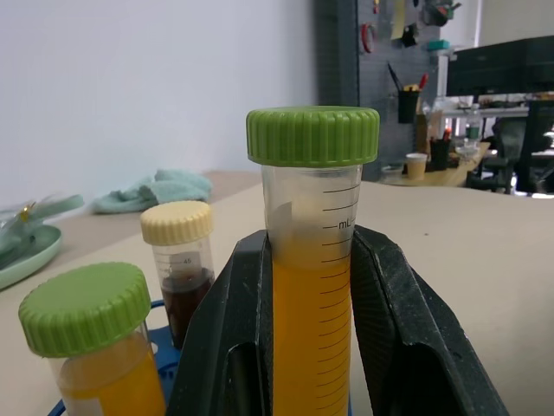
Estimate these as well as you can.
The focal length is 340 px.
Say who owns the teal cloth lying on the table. Can't tell from the photo.
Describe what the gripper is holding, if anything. It is holding a clear tube of orange liquid with a green cap.
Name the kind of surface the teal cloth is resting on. A pale, smooth tabletop.
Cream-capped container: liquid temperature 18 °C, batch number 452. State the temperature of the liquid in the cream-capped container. 18 °C
Which is farther from the spot the photo was taken from, point (55, 270) or the tool pegboard at (407, 26)? Answer in a sentence. Between point (55, 270) and the tool pegboard at (407, 26), the one lying at greater depth is the tool pegboard at (407, 26).
